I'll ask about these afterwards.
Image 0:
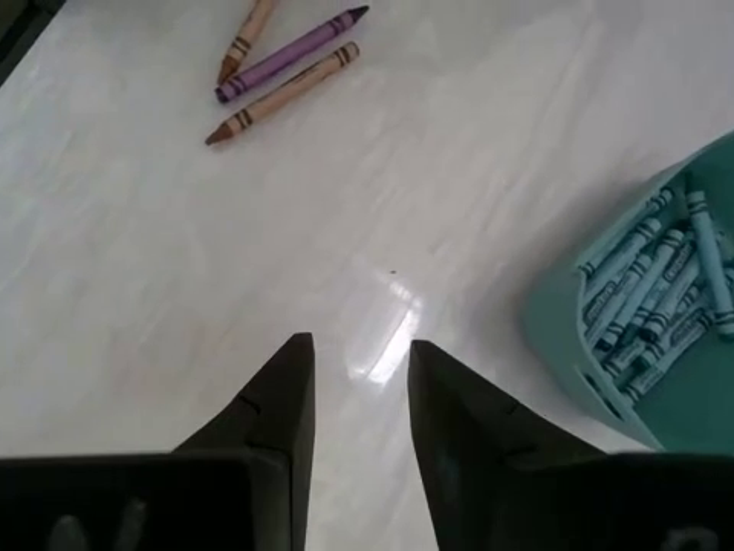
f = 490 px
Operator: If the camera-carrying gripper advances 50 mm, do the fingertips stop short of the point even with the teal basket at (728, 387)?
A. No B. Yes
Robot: B
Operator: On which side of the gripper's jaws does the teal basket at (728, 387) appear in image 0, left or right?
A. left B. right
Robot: B
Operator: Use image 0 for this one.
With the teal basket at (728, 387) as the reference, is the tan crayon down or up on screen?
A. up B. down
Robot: A
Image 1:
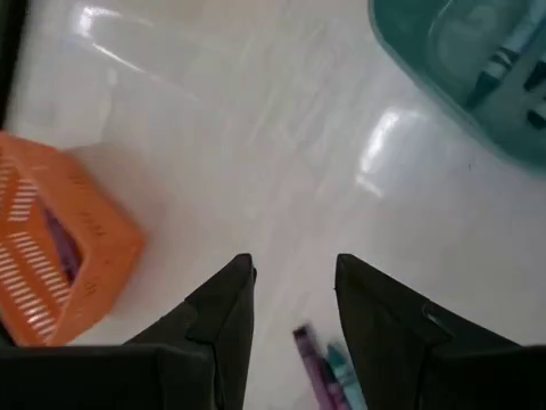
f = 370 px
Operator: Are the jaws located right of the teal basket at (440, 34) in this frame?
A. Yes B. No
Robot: B
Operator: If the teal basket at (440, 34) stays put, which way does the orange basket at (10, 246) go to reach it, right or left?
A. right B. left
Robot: A
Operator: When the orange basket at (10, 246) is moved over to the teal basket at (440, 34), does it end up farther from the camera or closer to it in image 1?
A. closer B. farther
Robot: A
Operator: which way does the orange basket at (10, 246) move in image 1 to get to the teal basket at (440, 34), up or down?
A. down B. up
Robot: B
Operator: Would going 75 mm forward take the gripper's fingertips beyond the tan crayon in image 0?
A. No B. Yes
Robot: A
